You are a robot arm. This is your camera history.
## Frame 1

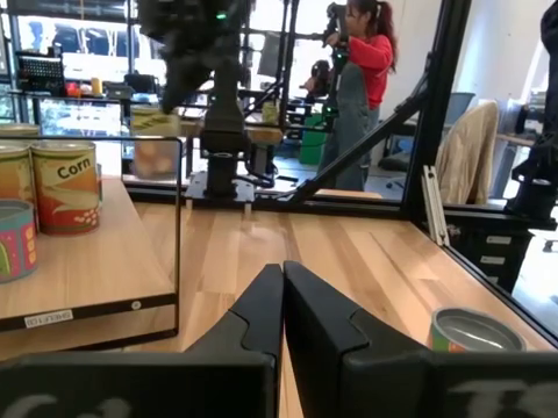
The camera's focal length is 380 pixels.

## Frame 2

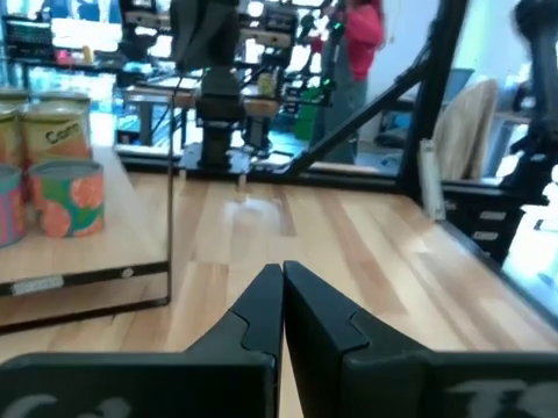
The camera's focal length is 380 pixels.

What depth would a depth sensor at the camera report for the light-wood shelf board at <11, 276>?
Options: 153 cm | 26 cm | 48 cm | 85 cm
26 cm
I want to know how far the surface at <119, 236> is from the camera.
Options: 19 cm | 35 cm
35 cm
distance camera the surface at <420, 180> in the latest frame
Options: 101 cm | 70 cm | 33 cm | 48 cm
70 cm
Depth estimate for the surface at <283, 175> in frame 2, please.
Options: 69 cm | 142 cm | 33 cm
69 cm
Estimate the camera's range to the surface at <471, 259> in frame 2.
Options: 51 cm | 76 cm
51 cm
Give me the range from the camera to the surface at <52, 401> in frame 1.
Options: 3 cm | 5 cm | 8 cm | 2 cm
3 cm
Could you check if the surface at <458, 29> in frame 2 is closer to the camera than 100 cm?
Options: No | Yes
Yes
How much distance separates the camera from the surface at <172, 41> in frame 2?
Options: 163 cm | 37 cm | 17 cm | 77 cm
37 cm
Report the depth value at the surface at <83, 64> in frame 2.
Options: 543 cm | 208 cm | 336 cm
336 cm
